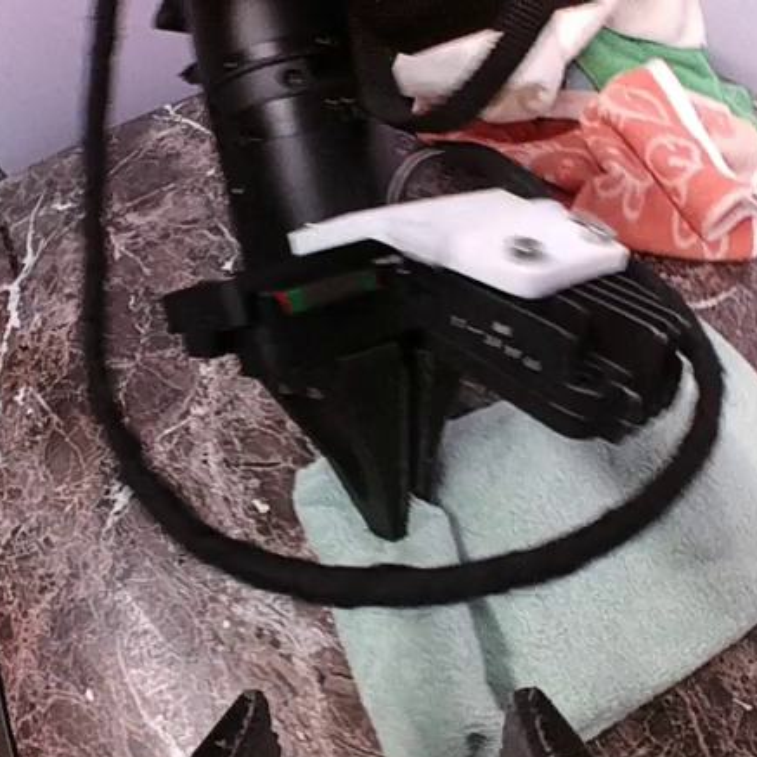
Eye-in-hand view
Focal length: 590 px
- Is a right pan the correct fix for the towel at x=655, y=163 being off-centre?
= yes
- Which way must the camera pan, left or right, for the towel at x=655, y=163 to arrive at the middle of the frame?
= right
